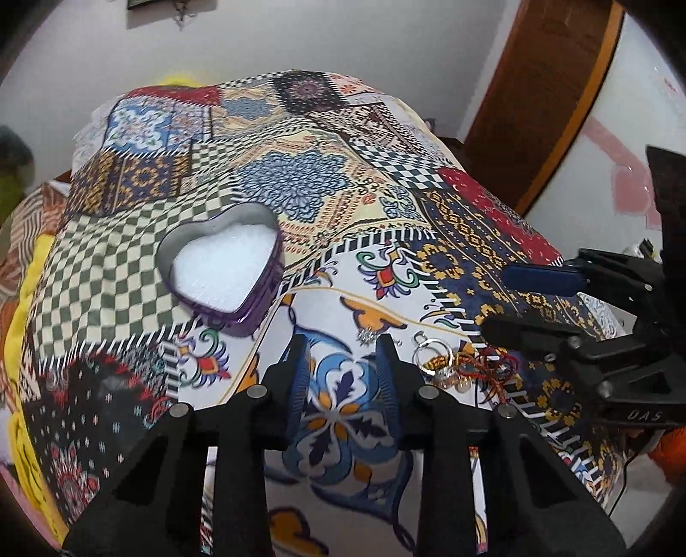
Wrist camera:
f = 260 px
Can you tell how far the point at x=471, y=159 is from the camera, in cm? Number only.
180.6
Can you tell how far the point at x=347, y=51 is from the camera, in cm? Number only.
101.6
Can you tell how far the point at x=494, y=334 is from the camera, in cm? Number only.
10.6
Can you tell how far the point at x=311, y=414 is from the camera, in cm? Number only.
11.5
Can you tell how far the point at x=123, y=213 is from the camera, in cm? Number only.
22.8
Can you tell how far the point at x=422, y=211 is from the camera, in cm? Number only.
25.7
